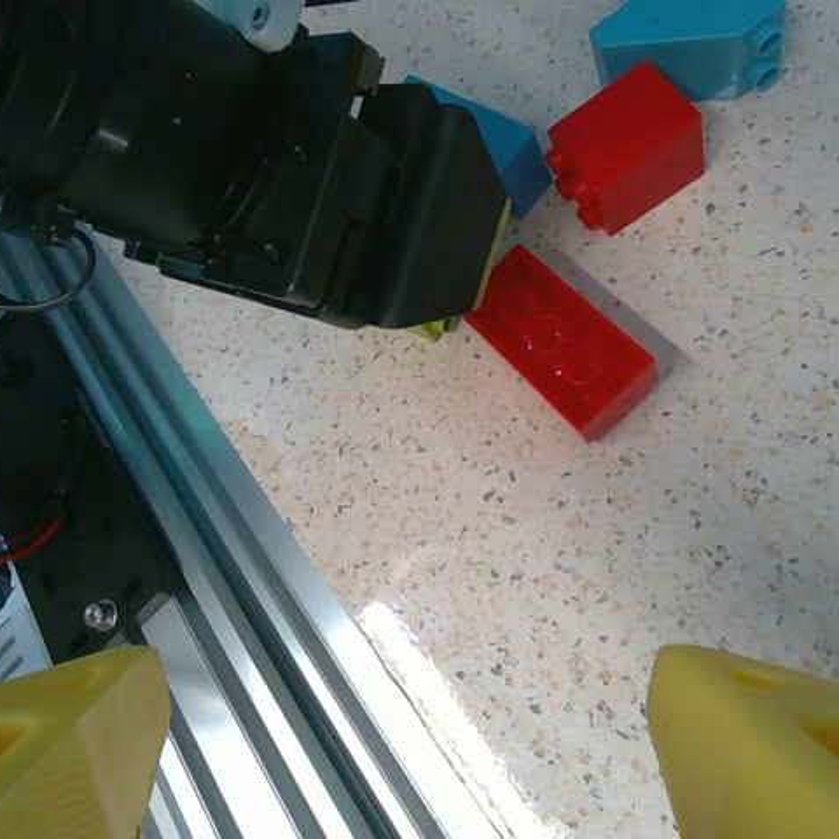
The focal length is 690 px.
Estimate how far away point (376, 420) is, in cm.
26.7
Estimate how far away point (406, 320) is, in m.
0.179
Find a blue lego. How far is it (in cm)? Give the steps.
Position in the image: (717, 48)
Edge pixels: (595, 50), (780, 50)
Apparent size = 780 - 595 = 185 px
Actual size ≈ 5.8 cm
Depth = focal length * actual size / apparent size = 690 * 5.8 / 185 = 21.6 cm
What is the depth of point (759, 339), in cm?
21.6
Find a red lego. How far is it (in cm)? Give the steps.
Position in the image: (628, 149)
Edge pixels: (591, 100), (665, 200)
Apparent size = sqrt((665 - 591)^2 + (200 - 100)^2) = 124 px
Actual size ≈ 4.2 cm
Depth = focal length * actual size / apparent size = 690 * 4.2 / 124 = 23.4 cm
